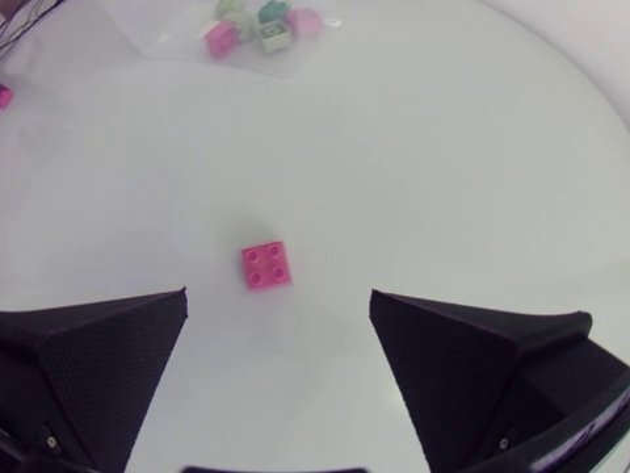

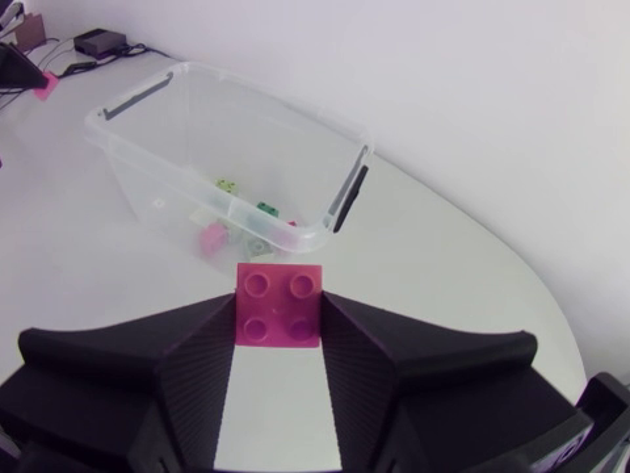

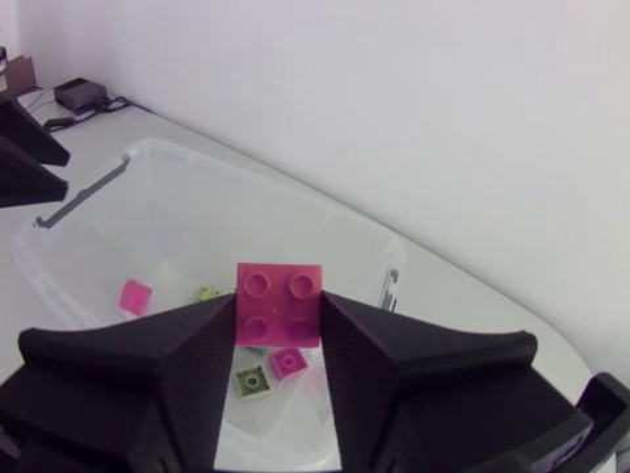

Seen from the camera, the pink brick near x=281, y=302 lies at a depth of 10.3 cm.
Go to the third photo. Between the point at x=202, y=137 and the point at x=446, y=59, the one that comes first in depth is the point at x=446, y=59.
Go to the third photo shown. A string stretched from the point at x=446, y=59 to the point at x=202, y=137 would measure 52.2 cm.
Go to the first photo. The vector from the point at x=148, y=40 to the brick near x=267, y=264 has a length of 31.2 cm.
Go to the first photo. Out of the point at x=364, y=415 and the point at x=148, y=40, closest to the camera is the point at x=364, y=415.
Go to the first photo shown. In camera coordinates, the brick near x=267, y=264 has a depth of 21.4 cm.
